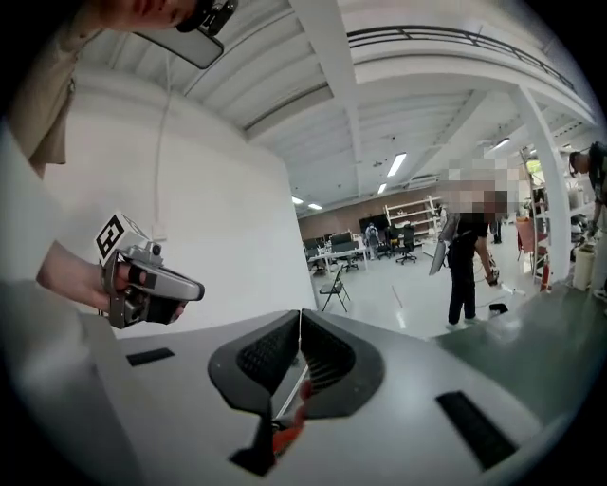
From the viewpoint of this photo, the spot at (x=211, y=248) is 1.0 metres away.
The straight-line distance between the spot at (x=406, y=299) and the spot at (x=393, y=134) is 3.0 metres.
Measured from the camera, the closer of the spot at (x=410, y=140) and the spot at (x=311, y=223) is the spot at (x=410, y=140).
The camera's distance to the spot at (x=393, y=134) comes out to 2.0 metres.
